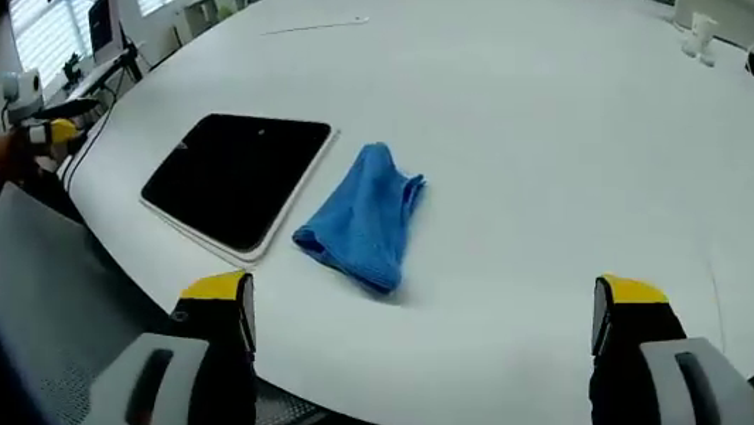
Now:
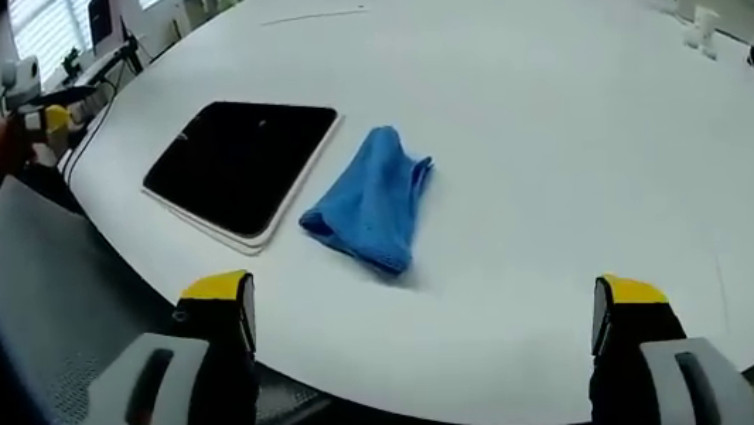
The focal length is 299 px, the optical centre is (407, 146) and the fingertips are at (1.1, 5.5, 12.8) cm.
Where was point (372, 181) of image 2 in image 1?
[363, 199]
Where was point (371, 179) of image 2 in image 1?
[362, 196]
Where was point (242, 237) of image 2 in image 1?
[237, 251]
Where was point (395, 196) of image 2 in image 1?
[386, 213]
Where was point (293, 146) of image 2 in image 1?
[289, 159]
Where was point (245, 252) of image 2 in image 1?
[241, 266]
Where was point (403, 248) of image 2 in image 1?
[393, 266]
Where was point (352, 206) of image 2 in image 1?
[344, 223]
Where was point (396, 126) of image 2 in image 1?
[388, 143]
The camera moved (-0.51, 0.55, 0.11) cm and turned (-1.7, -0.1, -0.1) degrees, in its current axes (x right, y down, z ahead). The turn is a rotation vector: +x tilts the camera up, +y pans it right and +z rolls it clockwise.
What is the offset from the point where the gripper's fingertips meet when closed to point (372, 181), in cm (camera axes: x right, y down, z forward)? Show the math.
Match in image 1: (363, 199)
Lens distortion: small
Without the rotation = (363, 199) rotated by (1.7, 0.1, 0.1) degrees = (364, 190)
Disparity in y = 190 - 181 = 9 px, too small to triangulate
Depth ≈ 19.8 cm
Right of the camera = (x - centre x) × depth / focal length = (372 - 407) × 19.8 / 299 = -2.3 cm
Down from the camera = (y - centre y) × depth / focal length = (181 - 146) × 19.8 / 299 = 2.3 cm
Offset = (right, down, depth) - fingertips = (-2.3, 2.3, 19.8) - (1.1, 5.5, 12.8) = (-3.4, -3.2, 7.0) cm
Is that point where the fingertips would close? no
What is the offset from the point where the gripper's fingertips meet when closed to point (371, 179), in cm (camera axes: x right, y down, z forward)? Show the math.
Match in image 1: (362, 196)
Lens distortion: small
Without the rotation = (362, 196) rotated by (1.7, 0.1, 0.1) degrees = (363, 187)
Disparity in x = 363 - 371 = -8 px, too small to triangulate
Depth ≈ 20.0 cm
Right of the camera = (x - centre x) × depth / focal length = (371 - 407) × 20.0 / 299 = -2.4 cm
Down from the camera = (y - centre y) × depth / focal length = (179 - 146) × 20.0 / 299 = 2.2 cm
Offset = (right, down, depth) - fingertips = (-2.4, 2.2, 20.0) - (1.1, 5.5, 12.8) = (-3.5, -3.3, 7.2) cm
Is that point where the fingertips would close? no
